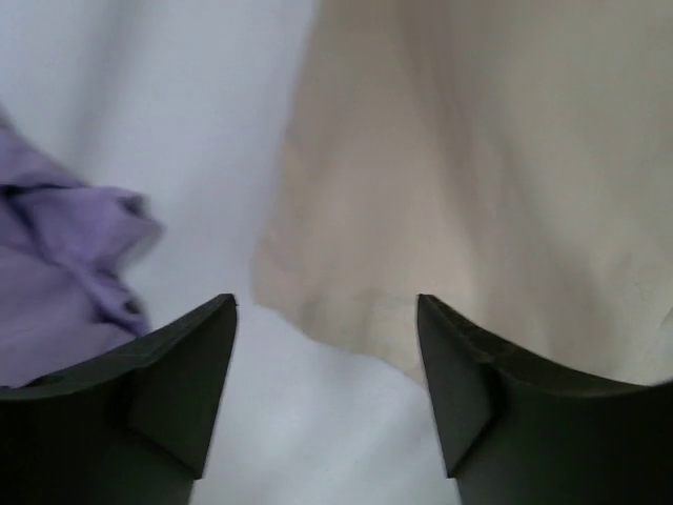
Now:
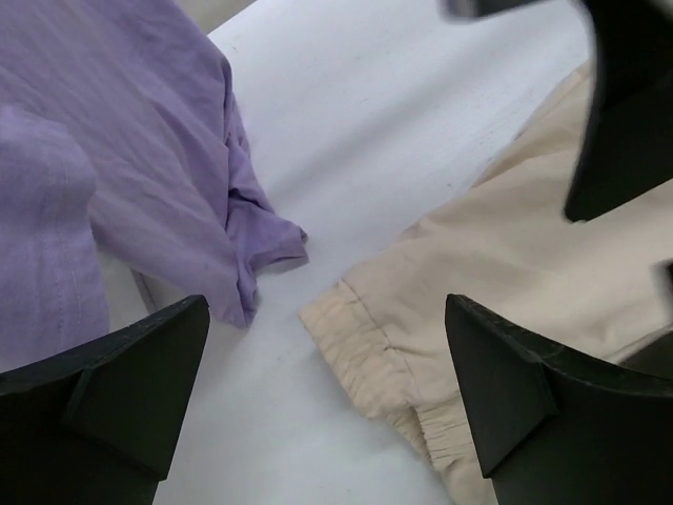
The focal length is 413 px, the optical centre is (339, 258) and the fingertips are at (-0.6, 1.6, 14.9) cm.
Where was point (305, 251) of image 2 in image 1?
[147, 222]
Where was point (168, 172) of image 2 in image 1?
out of view
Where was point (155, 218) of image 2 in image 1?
out of view
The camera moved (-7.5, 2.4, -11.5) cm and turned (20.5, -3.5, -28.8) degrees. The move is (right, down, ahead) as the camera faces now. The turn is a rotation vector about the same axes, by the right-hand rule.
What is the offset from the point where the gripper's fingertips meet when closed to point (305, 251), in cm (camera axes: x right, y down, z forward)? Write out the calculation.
Same point in image 1: (147, 222)
Lens distortion: small
Without the rotation = (147, 222) rotated by (-20.5, 3.5, 28.8) degrees = (181, 284)
Shift in x = 181 - 305 = -124 px
Pixels from centre = 181 - 339 = -158 px
Depth = (focal length * move right - pixels from centre * move ahead) / shift = (413 * (-7.5) - (-158) * (-11.5)) / (-124) = (-3097.5 - 1817) / (-124) = -4914.5 / (-124) = 39.6 cm
Right of the camera = (x - centre x) * depth / focal length = (305 - 339) * 39.6 / 413 = -3.3 cm
Down from the camera = (y - centre y) * depth / focal length = (251 - 258) * 39.6 / 413 = -0.7 cm
From the fingertips = (right, down, depth) - fingertips = (-3.3, -0.7, 39.6) - (-0.6, 1.6, 14.9) = (-2.7, -2.3, 24.7) cm
Between the fingers? no
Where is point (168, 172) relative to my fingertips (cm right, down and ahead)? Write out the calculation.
Same point in image 1: out of view, so can't triangulate
Depth ~ 31.0 cm
Right of the camera = (x - centre x) * depth / focal length = (168 - 339) * 31.0 / 413 = -12.8 cm
Down from the camera = (y - centre y) * depth / focal length = (172 - 258) * 31.0 / 413 = -6.5 cm
From the fingertips = (right, down, depth) - fingertips = (-12.8, -6.5, 31.0) - (-0.6, 1.6, 14.9) = (-12.2, -8.1, 16.1) cm
Between the fingers? no
